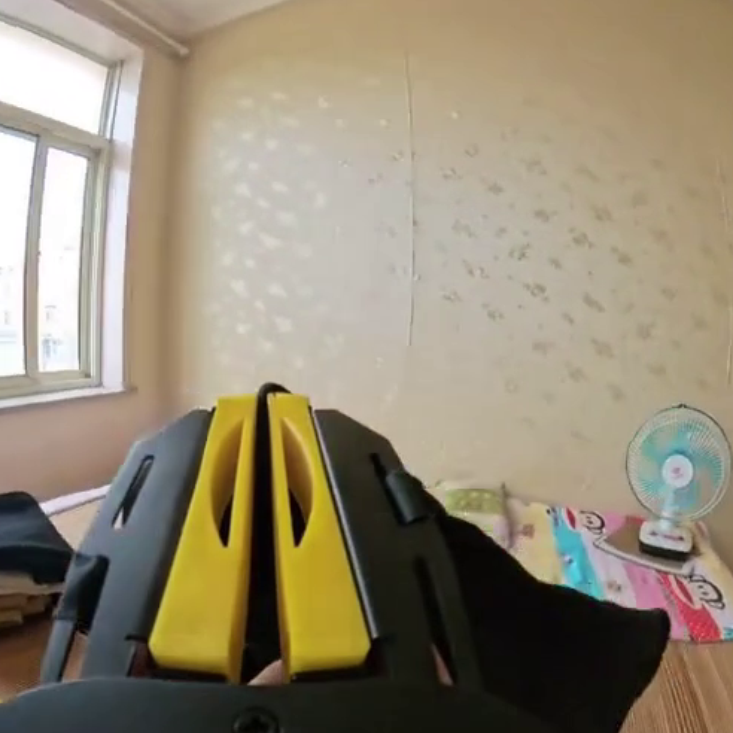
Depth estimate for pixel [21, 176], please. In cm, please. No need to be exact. Around 180 cm.
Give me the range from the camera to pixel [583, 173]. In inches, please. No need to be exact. Roughly 79 in.
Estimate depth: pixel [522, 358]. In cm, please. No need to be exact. About 214 cm.
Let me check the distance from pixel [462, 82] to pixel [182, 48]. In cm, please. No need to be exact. Approximately 214 cm.
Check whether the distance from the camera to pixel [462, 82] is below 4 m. yes
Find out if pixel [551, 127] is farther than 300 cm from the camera no
